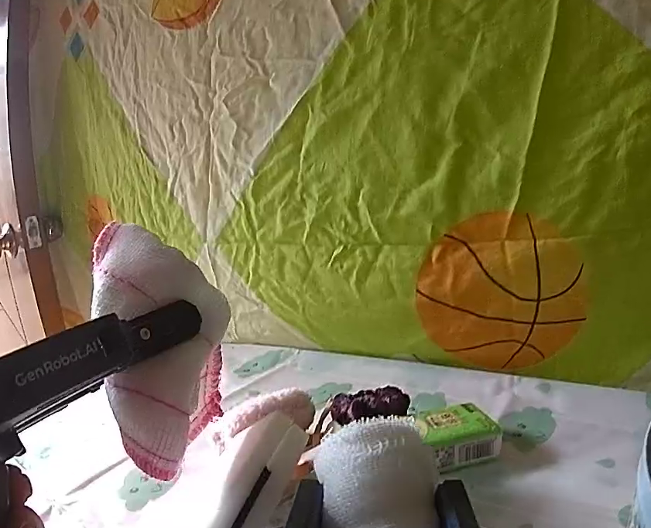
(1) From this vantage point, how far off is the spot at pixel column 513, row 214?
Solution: 0.339 m
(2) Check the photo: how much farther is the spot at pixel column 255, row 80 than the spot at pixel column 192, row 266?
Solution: 0.210 m
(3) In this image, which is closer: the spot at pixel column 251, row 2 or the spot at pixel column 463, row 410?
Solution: the spot at pixel column 463, row 410
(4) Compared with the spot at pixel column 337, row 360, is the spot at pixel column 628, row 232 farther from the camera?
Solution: no
